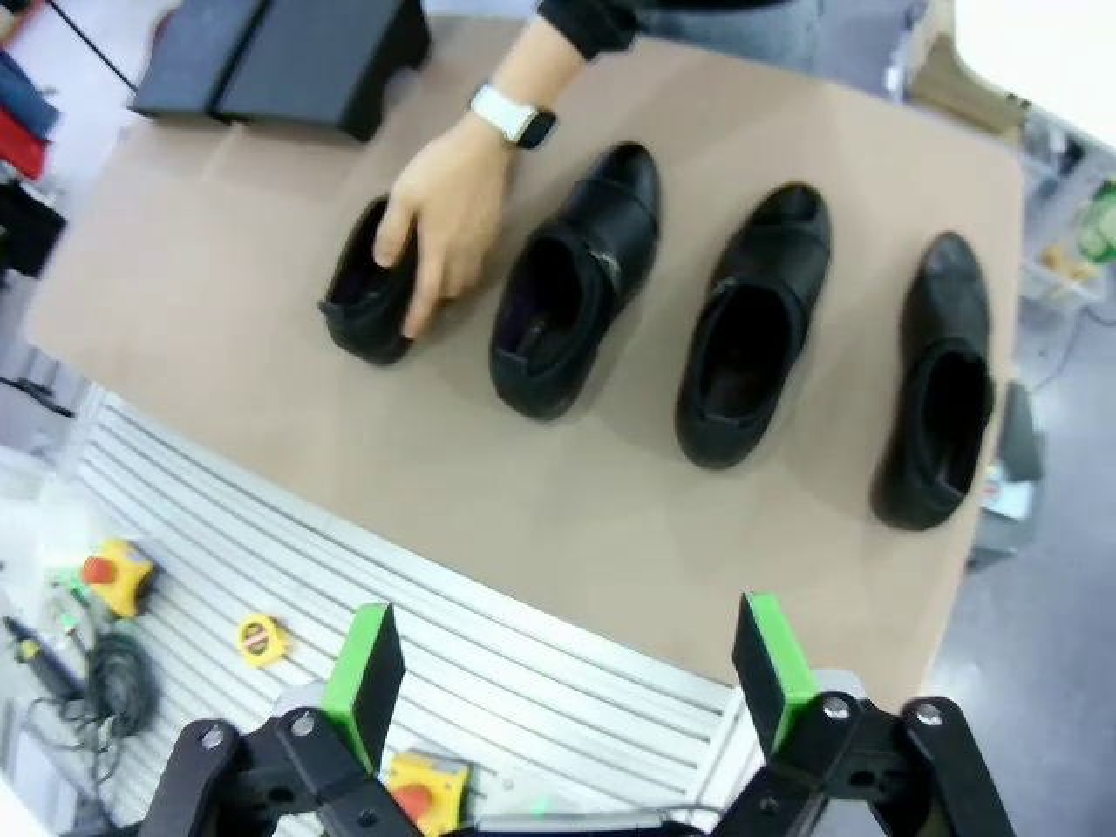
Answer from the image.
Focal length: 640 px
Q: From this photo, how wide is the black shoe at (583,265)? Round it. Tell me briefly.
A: Roughly 9 cm.
